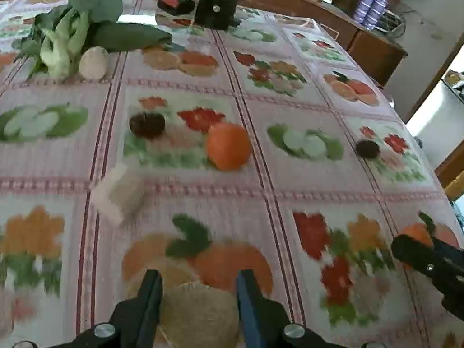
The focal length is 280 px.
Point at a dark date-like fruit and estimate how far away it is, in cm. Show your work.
Pixel: (147, 123)
Edge pixels: (128, 124), (165, 127)
Size in the image = √((165 - 128)² + (127 - 124)²) = 37 px
Physical size ≈ 2.8 cm
Distance = focal length · physical size / size in the image = 280 · 2.8 / 37 = 21.2 cm
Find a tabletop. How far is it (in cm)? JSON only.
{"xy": [58, 165], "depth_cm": 17.4}
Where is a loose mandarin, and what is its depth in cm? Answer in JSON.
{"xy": [229, 146], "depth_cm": 18.6}
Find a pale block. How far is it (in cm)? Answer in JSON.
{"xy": [118, 193], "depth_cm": 15.0}
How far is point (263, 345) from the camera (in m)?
0.070
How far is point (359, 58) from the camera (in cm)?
108.8
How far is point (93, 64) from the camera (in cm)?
21.8
